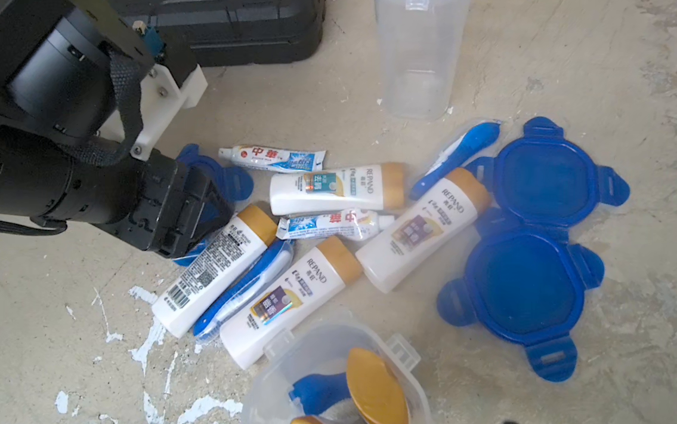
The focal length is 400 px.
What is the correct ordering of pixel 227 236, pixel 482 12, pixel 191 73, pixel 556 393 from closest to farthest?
1. pixel 556 393
2. pixel 191 73
3. pixel 227 236
4. pixel 482 12

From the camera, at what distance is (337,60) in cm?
45.2

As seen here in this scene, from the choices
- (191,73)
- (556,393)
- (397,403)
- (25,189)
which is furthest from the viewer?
(191,73)

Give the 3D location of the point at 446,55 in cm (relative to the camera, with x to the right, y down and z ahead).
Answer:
(8.8, -11.9, 33.5)

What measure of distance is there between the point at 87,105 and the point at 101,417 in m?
0.246

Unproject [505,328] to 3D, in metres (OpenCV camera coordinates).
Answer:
(0.124, 0.081, 0.303)

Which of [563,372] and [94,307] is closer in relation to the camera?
[563,372]

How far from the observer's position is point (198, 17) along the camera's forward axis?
1.351ft

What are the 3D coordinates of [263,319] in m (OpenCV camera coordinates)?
(-0.059, 0.077, 0.308)

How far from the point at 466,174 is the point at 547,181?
0.072 m

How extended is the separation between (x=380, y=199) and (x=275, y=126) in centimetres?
14.7

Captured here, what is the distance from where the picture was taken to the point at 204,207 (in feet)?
1.054

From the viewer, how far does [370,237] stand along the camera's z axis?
0.350 m

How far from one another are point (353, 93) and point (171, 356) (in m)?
0.294

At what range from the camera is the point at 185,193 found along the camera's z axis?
302 mm

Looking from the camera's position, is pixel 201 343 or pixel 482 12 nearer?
pixel 201 343

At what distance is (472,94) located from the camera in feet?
1.344

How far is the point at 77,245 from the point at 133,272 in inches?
2.88

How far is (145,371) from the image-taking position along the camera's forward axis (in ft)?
1.077

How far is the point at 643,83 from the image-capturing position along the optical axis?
1.289ft

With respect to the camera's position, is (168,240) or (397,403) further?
(168,240)

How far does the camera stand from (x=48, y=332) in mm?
353

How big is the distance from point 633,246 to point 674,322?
0.188 feet
